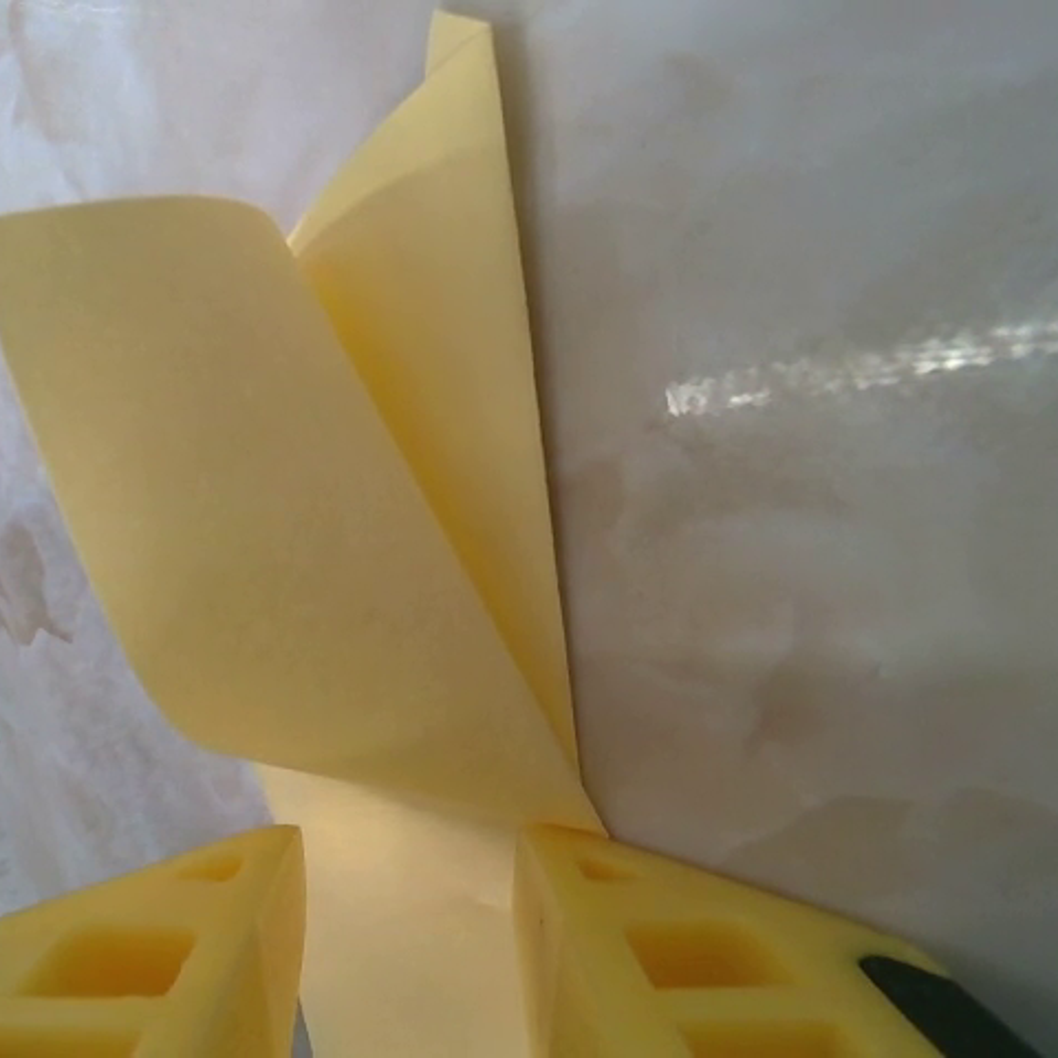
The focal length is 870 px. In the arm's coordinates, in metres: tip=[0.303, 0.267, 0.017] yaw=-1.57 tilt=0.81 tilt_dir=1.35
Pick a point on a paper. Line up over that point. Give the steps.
Paper: pixel (292, 446)
Where the gripper would land: (446, 845)
Error right in the image ≈ -0.007 m
Error up in the image ≈ 0.046 m
Image right, in the arm's axes = (cos(yaw), sin(yaw)) = (cos(-1.57), sin(-1.57)) = (0.001, -1.000)
Image up, in the arm's axes = (-sin(yaw), cos(yaw)) = (1.000, 0.001)
Move = error right × image right + error up × image up = -0.007 × (0.001, -1.000) + 0.046 × (1.000, 0.001) = (0.046, 0.007) m
New position = tip + move = (0.303, 0.267) + (0.046, 0.007) = (0.349, 0.274) m
Length of the move = √(0.046² + 0.007²) = 0.047 m
Lined up before the move (within 0.02 m)? 0.047 ≥ 0.02, so no
